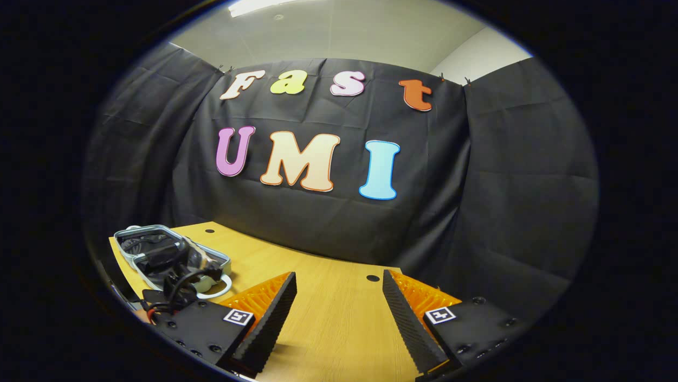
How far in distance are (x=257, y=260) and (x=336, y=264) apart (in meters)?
0.33

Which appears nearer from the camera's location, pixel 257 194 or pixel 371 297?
pixel 371 297

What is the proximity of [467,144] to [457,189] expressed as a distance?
319 mm

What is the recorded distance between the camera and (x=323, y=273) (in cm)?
58.8

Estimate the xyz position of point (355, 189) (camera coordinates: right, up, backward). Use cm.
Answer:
(7.5, 0.7, -77.2)

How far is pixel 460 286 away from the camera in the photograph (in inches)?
21.74

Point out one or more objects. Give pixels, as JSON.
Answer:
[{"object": "suitcase", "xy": [173, 257]}]

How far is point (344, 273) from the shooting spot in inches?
24.08

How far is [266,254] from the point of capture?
64.5cm

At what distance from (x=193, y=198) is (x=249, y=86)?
2.894ft

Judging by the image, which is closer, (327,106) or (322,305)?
(322,305)

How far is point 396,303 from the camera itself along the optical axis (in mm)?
96

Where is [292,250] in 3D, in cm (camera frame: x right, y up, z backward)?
(-21.7, -31.5, -75.0)

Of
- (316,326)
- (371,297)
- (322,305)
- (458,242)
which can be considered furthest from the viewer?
(458,242)

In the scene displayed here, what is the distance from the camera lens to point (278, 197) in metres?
0.78

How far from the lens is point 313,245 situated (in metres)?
0.78

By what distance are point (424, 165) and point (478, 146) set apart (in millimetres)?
376

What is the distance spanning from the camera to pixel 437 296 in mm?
86
